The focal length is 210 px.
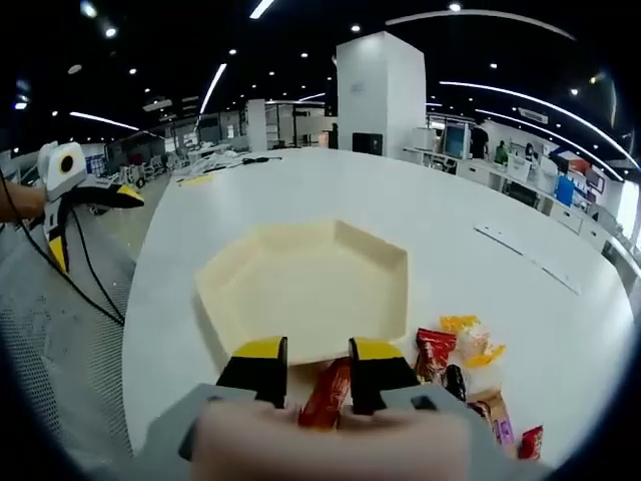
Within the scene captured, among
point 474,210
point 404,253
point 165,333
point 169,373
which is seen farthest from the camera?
point 474,210

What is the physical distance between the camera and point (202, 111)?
478.6 centimetres

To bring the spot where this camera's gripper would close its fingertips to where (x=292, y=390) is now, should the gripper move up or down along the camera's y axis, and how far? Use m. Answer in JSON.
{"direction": "down", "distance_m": 0.047}

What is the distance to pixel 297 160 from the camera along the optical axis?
0.98 metres

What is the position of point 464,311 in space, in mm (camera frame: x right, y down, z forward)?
(153, 69, 175)

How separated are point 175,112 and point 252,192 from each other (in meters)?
6.85

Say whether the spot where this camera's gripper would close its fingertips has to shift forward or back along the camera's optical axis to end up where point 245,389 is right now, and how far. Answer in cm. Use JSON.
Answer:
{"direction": "back", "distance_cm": 7.0}

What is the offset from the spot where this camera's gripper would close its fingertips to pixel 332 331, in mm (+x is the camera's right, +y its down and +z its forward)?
(0, 16, 37)

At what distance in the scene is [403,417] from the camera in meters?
0.04

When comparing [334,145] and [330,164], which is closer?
[330,164]

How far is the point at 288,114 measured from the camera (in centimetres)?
537.2

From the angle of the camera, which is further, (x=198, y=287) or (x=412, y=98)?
(x=412, y=98)

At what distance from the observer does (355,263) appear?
0.24m

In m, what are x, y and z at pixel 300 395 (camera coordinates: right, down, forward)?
(-0.012, 0.104, 0.119)

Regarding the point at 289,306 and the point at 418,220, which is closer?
the point at 289,306

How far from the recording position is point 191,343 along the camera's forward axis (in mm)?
149

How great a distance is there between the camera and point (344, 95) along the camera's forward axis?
273.0cm

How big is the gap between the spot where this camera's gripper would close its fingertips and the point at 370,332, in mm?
48

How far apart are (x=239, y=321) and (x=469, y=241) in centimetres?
36.5

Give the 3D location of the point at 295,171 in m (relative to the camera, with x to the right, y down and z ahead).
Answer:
(-0.082, -0.267, 0.740)

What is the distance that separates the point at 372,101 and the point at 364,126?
41.3 centimetres

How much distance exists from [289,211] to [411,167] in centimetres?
75.4

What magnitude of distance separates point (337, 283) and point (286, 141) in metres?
6.48

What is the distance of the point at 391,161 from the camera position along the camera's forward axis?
1.01 meters

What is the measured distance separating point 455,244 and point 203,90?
6455 millimetres

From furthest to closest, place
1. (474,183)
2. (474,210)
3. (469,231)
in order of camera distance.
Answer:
(474,183) → (474,210) → (469,231)

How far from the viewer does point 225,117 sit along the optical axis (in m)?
5.22
